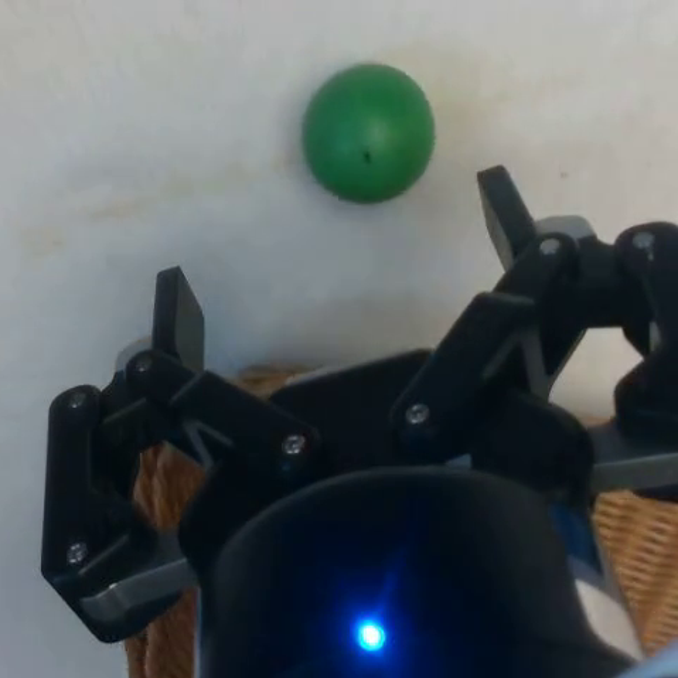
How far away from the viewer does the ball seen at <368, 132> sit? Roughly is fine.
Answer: Maybe 27 cm.
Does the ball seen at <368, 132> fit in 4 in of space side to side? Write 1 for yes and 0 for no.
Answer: 1
